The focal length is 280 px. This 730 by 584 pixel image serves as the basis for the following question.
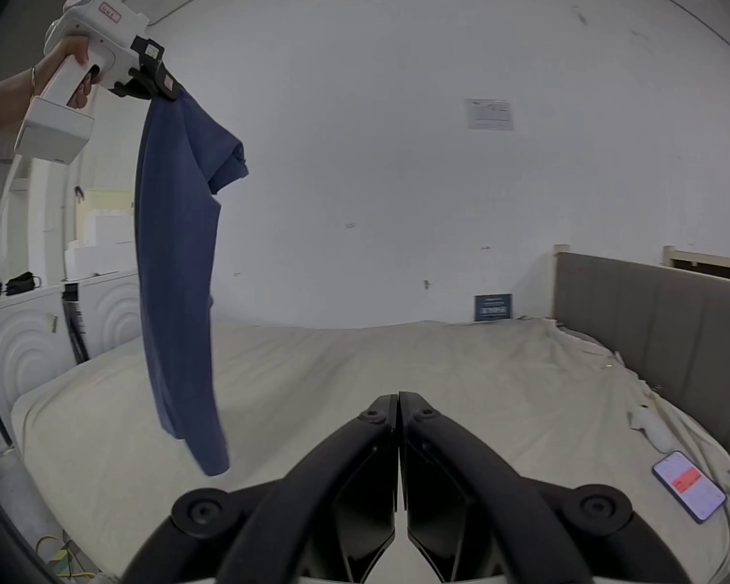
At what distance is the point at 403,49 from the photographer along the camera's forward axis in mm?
1001

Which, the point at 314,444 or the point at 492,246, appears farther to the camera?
the point at 492,246

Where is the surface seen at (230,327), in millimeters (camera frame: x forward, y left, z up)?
(1310, 686, -184)

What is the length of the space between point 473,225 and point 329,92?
0.952m

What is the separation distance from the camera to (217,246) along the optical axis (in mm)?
1397

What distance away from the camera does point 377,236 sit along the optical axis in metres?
1.216

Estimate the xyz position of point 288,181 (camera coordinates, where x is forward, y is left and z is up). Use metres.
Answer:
(1.251, 0.384, 0.524)

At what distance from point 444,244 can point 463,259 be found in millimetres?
111

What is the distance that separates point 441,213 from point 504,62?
0.866 m

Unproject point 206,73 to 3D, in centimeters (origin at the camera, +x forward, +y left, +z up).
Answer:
(123.3, 108.6, 135.0)

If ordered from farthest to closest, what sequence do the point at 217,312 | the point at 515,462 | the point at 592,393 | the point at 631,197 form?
the point at 217,312
the point at 631,197
the point at 592,393
the point at 515,462

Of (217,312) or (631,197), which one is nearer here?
(631,197)

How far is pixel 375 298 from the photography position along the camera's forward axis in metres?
1.271

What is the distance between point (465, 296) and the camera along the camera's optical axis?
119.0 cm

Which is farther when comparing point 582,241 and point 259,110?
point 259,110

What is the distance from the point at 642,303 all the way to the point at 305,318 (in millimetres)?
1333

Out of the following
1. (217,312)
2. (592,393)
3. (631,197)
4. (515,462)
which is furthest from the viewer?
(217,312)

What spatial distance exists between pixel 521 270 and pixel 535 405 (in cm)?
77.9

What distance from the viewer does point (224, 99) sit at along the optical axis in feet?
4.063

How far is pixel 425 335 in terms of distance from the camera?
1049 millimetres

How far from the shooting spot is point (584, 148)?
3.021 feet

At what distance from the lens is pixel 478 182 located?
1081 mm

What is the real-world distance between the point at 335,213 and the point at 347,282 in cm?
31.8
